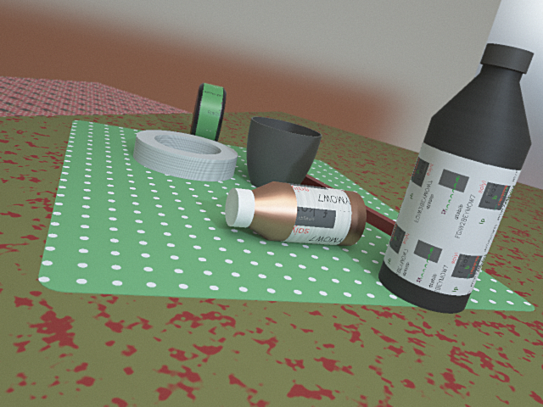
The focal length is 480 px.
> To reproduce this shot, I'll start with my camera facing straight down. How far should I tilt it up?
73 degrees
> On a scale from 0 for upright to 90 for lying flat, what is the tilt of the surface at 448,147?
0 degrees
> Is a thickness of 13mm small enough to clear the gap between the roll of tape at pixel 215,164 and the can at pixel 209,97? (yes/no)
No
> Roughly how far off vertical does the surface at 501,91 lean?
30 degrees
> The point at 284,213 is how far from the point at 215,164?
164mm
